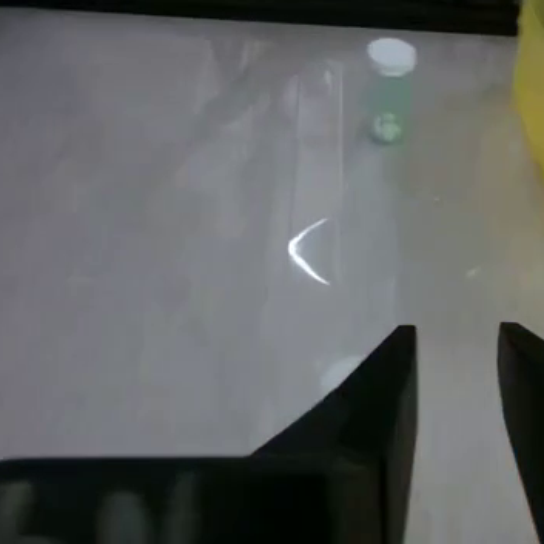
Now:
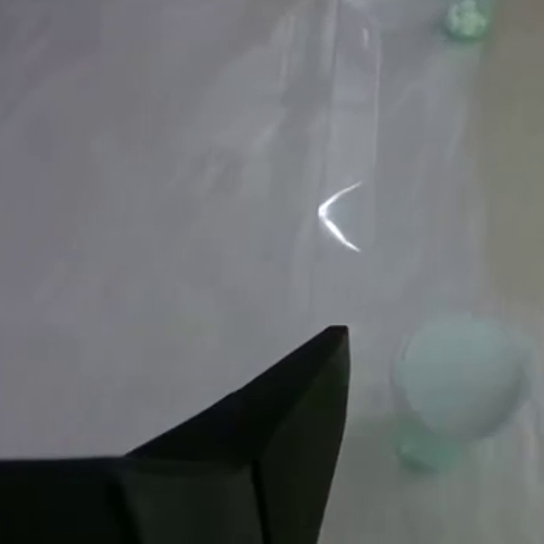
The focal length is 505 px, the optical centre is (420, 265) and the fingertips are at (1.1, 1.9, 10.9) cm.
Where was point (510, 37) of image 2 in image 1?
[420, 141]
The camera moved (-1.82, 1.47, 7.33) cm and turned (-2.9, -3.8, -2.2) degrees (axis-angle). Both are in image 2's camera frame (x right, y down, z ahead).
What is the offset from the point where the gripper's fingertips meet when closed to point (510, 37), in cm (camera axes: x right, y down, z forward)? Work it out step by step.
Match in image 1: (420, 141)
Lens distortion: small
Corrected for the turn = (420, 141) rotated by (2.9, 3.8, 2.2) degrees = (459, 114)
Parallax in y = 114 - 37 = 77 px
Pixels from centre = 114 - 265 = -151 px
Depth = (focal length * move down - pixels from centre * move ahead) / parallax = (505 * 1.47 - (-151) * 7.33) / 77 = (742.35 - (-1106.83)) / 77 = 1849.18 / 77 = 24.0 cm
Right of the camera = (x - centre x) * depth / focal length = (510 - 420) * 24.0 / 505 = 4.3 cm
Down from the camera = (y - centre y) * depth / focal length = (37 - 265) * 24.0 / 505 = -10.8 cm
From the fingertips = (right, down, depth) - fingertips = (4.3, -10.8, 24.0) - (1.1, 1.9, 10.9) = (3.2, -12.7, 13.1) cm
Between the fingers? no
